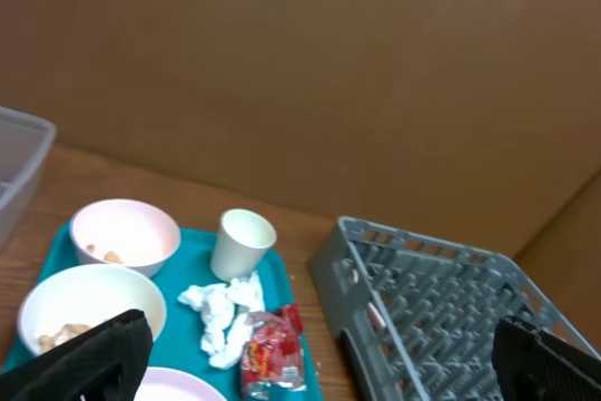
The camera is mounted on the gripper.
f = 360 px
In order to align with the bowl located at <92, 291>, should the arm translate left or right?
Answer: left
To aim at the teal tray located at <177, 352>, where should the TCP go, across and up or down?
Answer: left 15.8cm, then down 24.8cm
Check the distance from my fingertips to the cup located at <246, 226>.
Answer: about 42.9cm
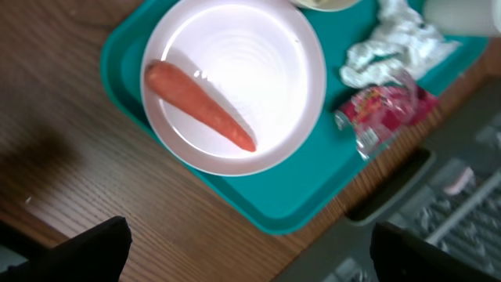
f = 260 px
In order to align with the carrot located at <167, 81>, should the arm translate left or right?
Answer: left
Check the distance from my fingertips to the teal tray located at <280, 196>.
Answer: about 23.4cm
